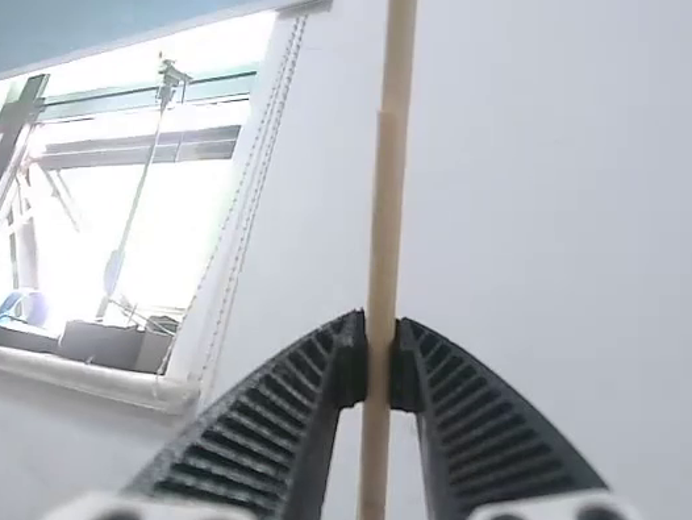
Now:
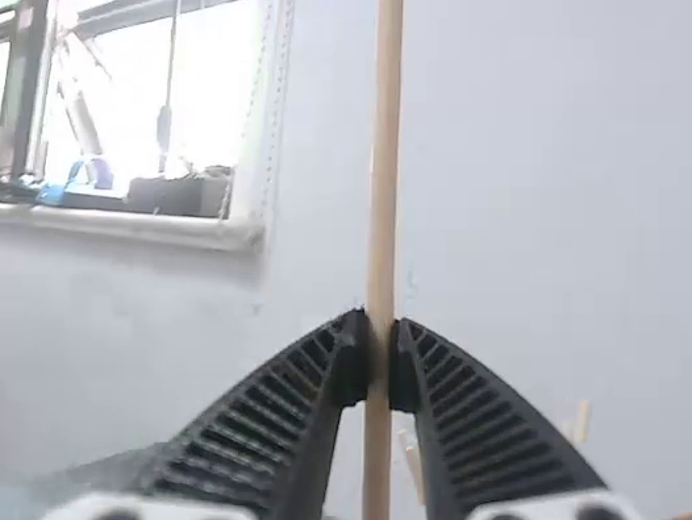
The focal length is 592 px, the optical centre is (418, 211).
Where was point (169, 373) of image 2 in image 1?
out of view
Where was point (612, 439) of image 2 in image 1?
out of view
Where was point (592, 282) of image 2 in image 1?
hidden
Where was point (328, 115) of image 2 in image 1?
[284, 283]
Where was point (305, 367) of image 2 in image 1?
on the gripper
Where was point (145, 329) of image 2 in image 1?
[52, 488]
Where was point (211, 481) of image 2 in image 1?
on the gripper
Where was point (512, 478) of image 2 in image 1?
on the gripper
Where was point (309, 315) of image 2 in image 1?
hidden
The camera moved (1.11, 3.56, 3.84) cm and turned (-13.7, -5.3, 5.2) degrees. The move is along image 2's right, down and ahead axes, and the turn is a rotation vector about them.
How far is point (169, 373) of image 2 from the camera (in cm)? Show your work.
Match in image 1: out of view, so can't triangulate
Estimated depth ~ 82.0 cm
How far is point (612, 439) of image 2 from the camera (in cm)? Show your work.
Match in image 1: out of view, so can't triangulate
Estimated depth ~ 49.0 cm
